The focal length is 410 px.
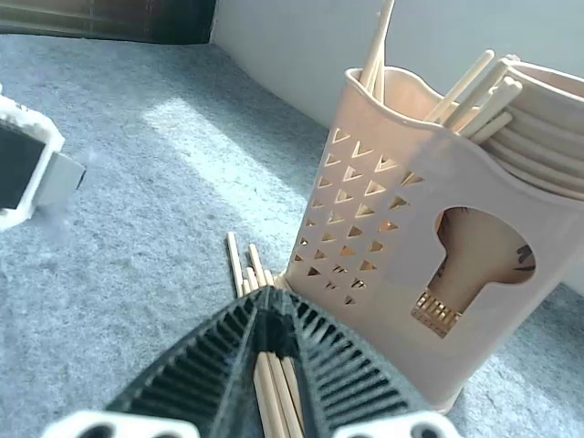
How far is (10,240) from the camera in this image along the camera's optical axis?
0.27 m

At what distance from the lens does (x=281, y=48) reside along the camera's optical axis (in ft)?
2.06

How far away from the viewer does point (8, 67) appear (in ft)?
1.51

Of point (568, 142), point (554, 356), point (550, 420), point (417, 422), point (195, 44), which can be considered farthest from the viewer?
point (195, 44)

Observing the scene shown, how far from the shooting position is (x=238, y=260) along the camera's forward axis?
0.31m

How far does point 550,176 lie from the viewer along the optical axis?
0.560 ft

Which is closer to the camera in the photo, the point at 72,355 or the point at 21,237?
the point at 72,355

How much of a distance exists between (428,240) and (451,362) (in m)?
0.07

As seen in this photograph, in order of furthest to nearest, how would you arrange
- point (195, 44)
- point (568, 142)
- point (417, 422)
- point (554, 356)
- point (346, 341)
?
point (195, 44) → point (554, 356) → point (568, 142) → point (346, 341) → point (417, 422)

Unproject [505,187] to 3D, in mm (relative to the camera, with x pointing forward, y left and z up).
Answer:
(182, -89, 14)

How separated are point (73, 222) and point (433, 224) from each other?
246 millimetres

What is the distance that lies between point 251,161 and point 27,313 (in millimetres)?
264

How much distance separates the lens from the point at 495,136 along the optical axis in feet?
0.59

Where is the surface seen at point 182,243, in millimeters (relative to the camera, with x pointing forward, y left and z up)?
(310, 91, -18)

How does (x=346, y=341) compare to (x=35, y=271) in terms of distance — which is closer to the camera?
(x=346, y=341)

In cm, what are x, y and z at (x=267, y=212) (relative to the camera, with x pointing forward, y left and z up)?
(37.9, 3.3, 0.7)

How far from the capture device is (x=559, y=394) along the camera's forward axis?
29.9 cm

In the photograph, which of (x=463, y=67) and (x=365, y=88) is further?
(x=463, y=67)

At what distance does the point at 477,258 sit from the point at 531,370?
0.537 feet

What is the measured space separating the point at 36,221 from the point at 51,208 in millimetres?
17

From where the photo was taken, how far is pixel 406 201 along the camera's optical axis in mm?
216

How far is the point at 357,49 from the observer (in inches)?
21.13

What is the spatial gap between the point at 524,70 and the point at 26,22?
0.65 meters
